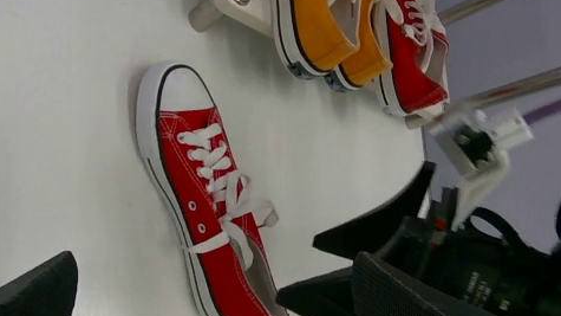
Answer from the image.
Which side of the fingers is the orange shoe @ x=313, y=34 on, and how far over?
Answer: 9.0 cm right
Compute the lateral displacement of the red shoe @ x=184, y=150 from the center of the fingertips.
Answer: 2.9 cm left
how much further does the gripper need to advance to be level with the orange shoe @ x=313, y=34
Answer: 32.4 cm
